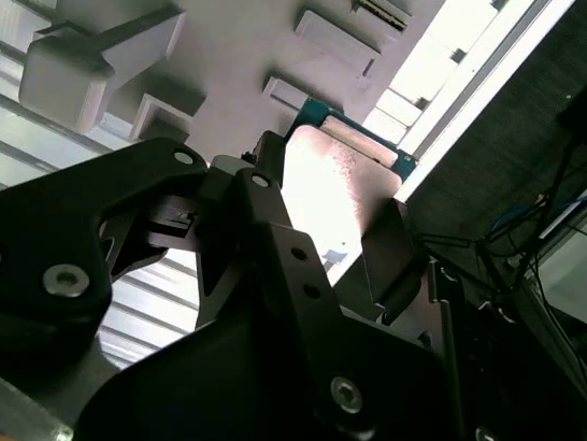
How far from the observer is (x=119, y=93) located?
1.005ft

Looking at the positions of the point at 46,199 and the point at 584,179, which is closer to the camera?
the point at 46,199

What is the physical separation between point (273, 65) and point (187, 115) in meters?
0.07

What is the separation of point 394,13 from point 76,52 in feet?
0.58

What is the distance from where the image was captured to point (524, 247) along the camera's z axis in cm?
129.0

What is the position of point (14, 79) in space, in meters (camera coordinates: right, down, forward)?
(-0.203, -0.103, 0.310)

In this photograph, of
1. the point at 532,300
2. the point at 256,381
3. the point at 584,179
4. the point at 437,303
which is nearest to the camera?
the point at 256,381

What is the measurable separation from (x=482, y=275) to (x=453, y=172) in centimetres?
32.8

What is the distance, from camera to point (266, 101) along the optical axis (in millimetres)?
304

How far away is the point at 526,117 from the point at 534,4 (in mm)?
1011

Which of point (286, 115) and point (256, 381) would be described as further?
point (286, 115)

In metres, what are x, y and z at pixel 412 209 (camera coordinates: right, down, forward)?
(0.369, -0.035, 1.313)

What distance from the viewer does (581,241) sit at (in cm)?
118.7

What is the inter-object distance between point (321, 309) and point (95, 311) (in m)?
0.04

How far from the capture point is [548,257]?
1.22 metres

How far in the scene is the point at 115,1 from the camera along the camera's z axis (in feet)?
0.89

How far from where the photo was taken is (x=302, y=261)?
8.7 centimetres

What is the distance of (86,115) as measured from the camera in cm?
17.1

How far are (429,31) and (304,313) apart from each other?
264 mm

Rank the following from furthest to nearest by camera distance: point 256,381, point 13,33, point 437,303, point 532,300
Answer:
point 532,300 → point 13,33 → point 437,303 → point 256,381

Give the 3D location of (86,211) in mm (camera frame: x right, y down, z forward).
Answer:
(-39, -2, 80)

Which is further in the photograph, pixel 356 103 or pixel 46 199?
pixel 356 103

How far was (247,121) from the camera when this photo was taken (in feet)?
1.03
